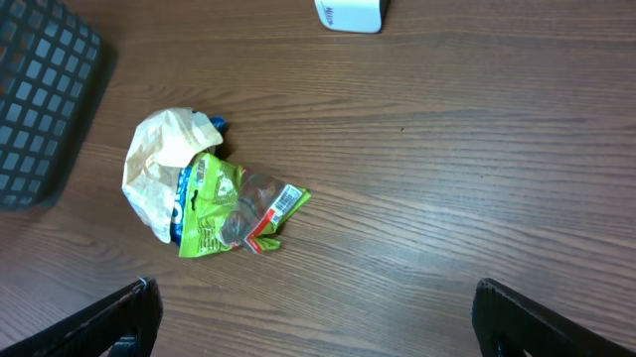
Tell me the depth offset from the spot at pixel (139, 262) to the spot at pixel (199, 15).
Answer: 0.080 m
Roughly how far is the spot at pixel (292, 230) from the spot at pixel (139, 262) in the actual scene?
Answer: 0.261 m
How distant is the spot at pixel (34, 82) from the spot at pixel (372, 232)?
Answer: 0.561 m
